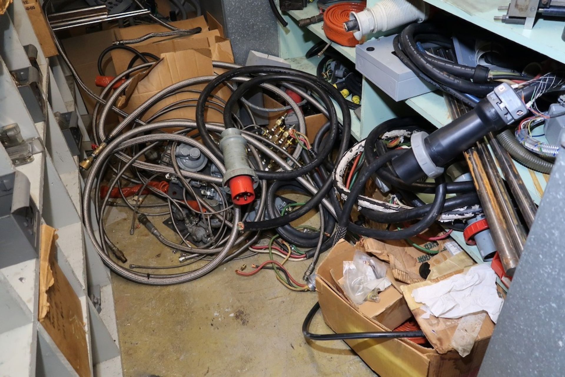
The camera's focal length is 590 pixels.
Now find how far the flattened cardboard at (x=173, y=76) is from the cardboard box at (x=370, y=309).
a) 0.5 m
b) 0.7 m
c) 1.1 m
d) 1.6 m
c
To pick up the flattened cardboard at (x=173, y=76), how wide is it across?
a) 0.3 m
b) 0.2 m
a
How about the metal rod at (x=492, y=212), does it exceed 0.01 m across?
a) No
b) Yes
b
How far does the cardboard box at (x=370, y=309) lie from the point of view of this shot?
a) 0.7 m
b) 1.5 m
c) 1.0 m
b
